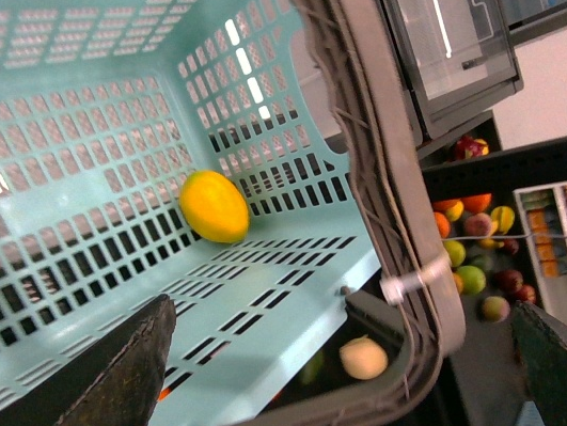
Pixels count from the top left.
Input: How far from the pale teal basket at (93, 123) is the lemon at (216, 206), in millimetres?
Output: 127 millimetres
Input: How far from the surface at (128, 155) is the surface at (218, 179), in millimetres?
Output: 83 millimetres
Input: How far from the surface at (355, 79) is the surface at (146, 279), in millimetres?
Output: 304 millimetres
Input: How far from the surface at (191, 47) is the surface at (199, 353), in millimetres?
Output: 288 millimetres
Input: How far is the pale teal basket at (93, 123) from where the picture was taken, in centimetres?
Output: 37.8 centimetres
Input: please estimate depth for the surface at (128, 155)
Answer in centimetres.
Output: 39.4 centimetres
